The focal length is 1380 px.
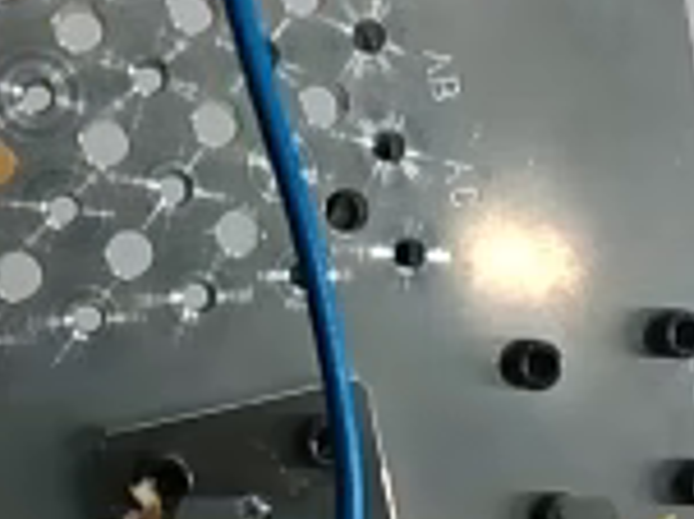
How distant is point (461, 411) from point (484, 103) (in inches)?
2.28

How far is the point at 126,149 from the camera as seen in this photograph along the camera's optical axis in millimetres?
249

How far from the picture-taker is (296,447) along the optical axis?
0.250 metres

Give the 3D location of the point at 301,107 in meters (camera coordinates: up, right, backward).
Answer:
(0.027, -0.008, -0.255)

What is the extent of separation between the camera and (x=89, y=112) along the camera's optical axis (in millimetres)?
248

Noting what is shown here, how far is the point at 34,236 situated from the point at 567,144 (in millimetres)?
100

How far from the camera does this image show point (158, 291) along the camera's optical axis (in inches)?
9.84

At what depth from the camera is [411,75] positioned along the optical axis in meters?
0.258

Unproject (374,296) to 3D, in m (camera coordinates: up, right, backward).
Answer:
(-0.007, 0.005, -0.257)

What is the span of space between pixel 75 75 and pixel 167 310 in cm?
4.4

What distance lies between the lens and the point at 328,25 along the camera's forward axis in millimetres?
255

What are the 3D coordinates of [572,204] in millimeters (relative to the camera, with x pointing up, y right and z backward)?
(10, 43, -264)

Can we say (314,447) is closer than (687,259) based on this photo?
Yes

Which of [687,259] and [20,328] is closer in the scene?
[20,328]

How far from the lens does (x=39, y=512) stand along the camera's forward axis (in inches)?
9.71

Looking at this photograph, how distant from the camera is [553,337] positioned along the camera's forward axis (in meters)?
0.264

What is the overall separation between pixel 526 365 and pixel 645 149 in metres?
0.047

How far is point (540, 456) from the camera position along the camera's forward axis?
26.3cm

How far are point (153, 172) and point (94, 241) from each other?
1.6 cm

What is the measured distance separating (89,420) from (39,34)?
0.223 feet
